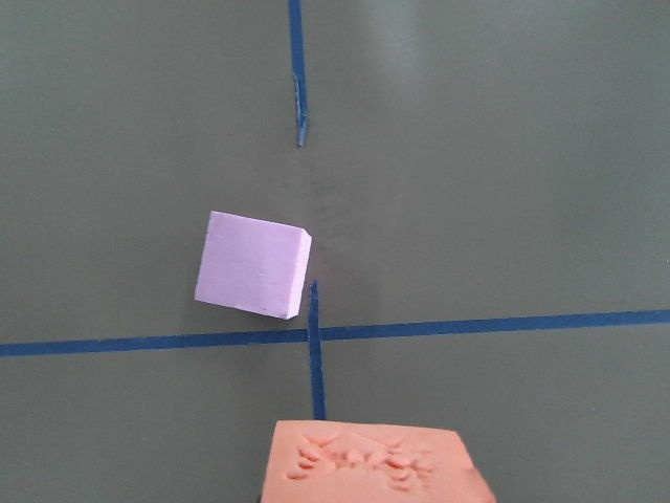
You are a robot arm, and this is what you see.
> Give me the range from the camera to pixel column 615, row 223. Roughly is fine.
approx. 36 centimeters
> Could you check if pixel column 328, row 135 is closer to the camera than 16 centimeters? Answer yes or no.
no
> From the camera, how far is pixel column 599, row 131? Roughly is fine.
approx. 37 centimeters
